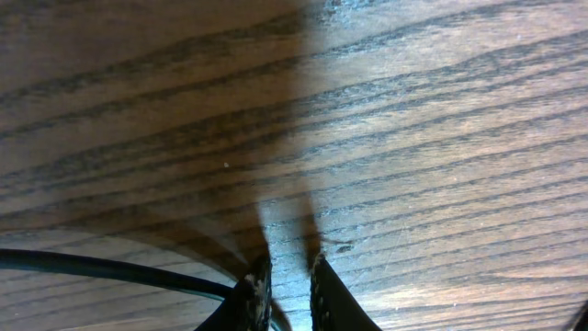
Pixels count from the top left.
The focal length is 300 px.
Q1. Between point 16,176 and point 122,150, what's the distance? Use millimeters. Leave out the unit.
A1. 27

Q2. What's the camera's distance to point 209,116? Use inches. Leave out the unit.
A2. 2.8

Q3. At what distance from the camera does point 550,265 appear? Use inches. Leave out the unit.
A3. 4.4

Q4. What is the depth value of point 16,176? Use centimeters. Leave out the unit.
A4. 7.3

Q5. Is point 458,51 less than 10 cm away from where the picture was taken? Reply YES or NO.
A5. YES

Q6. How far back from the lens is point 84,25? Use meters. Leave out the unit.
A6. 0.061

